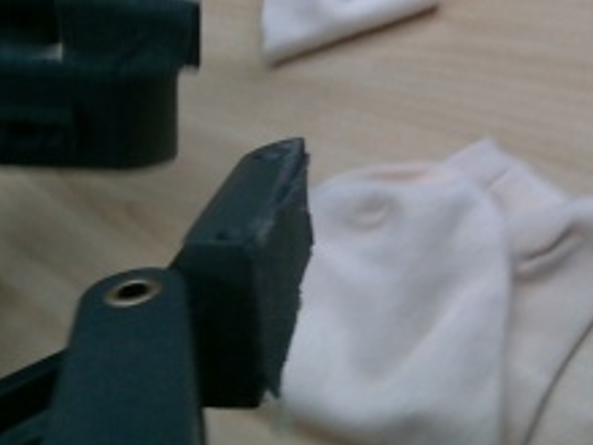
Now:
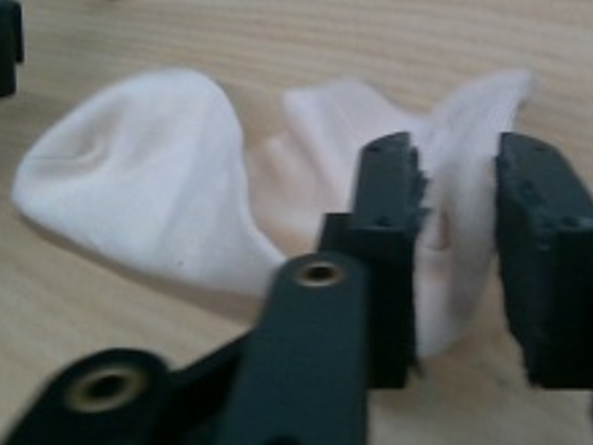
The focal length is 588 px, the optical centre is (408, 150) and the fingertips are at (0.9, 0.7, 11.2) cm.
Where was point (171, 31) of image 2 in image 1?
[339, 111]
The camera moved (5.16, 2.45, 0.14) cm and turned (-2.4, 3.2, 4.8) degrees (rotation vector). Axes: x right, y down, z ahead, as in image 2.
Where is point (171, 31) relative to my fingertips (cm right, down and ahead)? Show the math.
Same point in image 1: (339, 111)
Lens distortion: small
Without the rotation = (339, 111) rotated by (2.4, -3.2, -4.8) degrees = (301, 93)
Parallax in x = 301 - 171 = 130 px
Pixels from centre = 301 - 408 = -107 px
Depth = (focal length * move right - pixels from centre * move ahead) / parallax = (588 * 5.16 - (-107) * 0.14) / 130 = (3034.08 - (-14.98)) / 130 = 3049.06 / 130 = 23.5 cm
Right of the camera = (x - centre x) * depth / focal length = (171 - 408) * 23.5 / 588 = -9.5 cm
Down from the camera = (y - centre y) * depth / focal length = (31 - 150) * 23.5 / 588 = -4.8 cm
From the fingertips = (right, down, depth) - fingertips = (-9.5, -4.8, 23.5) - (0.9, 0.7, 11.2) = (-10.4, -5.5, 12.3) cm
Would closing now pinch that exact spot? no
